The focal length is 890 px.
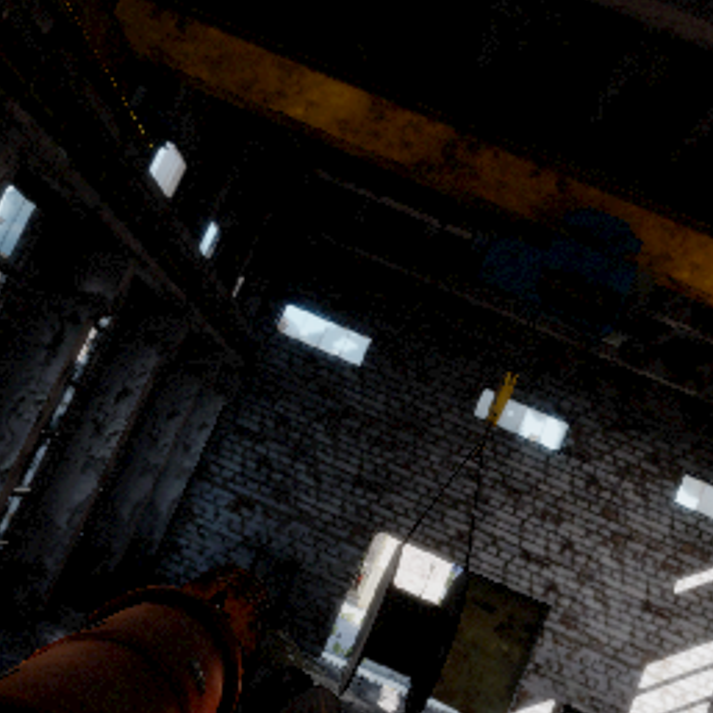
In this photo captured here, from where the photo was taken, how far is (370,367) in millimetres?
26285

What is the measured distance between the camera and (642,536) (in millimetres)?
25584

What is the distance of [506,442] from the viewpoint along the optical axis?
2598 centimetres

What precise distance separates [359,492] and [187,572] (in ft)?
17.6

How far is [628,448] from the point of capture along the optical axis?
26.0 meters

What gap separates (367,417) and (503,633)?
295 inches

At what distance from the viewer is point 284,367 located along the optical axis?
26.3 metres

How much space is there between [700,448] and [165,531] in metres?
15.7

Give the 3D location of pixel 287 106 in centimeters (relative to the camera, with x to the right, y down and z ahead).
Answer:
(-75, -275, 978)

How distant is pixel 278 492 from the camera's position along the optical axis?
2575cm

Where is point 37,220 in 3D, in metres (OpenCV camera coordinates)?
(-4.26, -1.82, 12.05)

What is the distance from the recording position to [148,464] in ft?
69.6

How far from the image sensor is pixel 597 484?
84.7 feet

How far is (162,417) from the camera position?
2135 cm

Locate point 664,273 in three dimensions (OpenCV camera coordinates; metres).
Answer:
(3.35, -0.90, 9.53)
